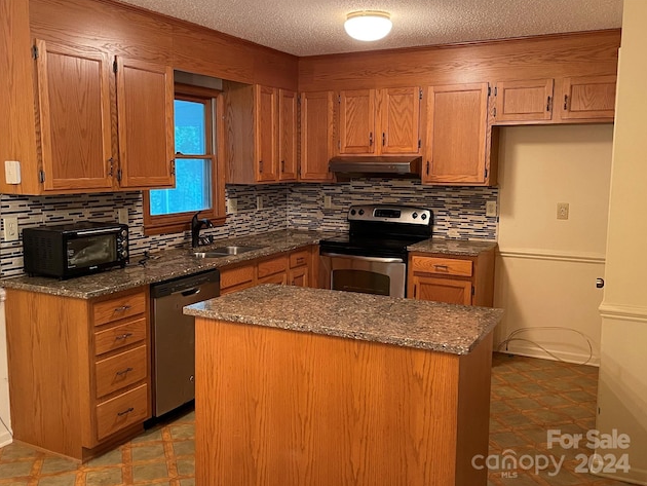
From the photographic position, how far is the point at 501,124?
440cm

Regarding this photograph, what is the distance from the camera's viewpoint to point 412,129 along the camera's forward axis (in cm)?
469

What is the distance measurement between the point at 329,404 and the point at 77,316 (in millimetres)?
1409

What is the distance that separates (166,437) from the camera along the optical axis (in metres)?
3.35

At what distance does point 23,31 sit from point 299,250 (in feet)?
7.98

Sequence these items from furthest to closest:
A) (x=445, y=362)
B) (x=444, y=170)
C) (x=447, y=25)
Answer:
(x=444, y=170), (x=447, y=25), (x=445, y=362)

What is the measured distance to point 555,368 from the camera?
453 centimetres

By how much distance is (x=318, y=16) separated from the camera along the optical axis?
367cm

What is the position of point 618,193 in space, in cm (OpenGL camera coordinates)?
(134, 22, -282)

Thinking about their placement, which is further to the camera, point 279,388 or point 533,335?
point 533,335

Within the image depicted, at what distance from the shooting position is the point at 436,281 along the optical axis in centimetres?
444

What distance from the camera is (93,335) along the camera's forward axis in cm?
301

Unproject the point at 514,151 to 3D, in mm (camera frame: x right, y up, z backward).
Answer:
(1425, 684, -4666)

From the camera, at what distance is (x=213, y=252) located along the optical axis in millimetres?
4400

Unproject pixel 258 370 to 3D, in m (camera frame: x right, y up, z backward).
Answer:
(-0.25, -0.48, -2.38)

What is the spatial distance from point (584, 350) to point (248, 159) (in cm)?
288

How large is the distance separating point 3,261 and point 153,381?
991mm

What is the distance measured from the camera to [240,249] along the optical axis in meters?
4.54

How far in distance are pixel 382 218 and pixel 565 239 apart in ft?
4.66

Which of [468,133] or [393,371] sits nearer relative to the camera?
[393,371]

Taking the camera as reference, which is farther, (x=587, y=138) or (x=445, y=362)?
(x=587, y=138)

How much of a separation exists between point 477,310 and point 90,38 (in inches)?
92.3

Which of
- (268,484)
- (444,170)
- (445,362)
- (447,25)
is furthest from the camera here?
(444,170)
